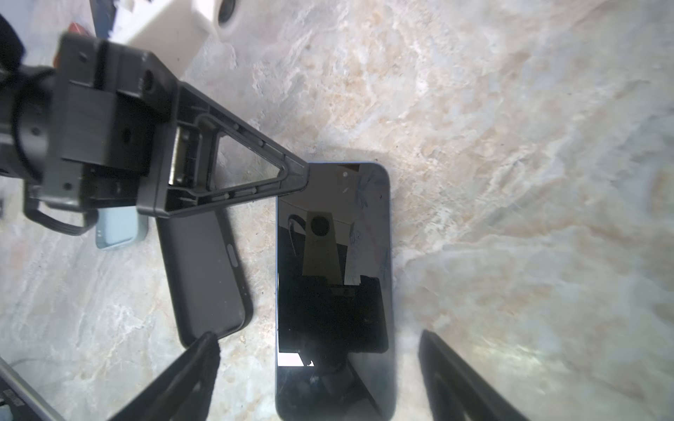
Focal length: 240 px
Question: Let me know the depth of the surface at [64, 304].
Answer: I'd estimate 11.3 inches.

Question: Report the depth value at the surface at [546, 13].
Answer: The camera is 5.4 inches from the surface at [546, 13].

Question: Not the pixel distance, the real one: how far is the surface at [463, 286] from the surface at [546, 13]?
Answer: I'd say 6.1 inches.

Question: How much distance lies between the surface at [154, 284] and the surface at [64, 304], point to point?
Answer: My estimate is 6.5 inches.

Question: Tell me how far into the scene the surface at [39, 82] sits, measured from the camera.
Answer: Close to 4.3 inches.

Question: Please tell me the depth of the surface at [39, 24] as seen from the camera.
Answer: Roughly 16.4 inches.

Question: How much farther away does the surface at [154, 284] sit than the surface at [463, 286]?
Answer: Estimated 3.8 inches.

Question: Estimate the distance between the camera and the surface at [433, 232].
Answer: Depth: 5.7 inches.

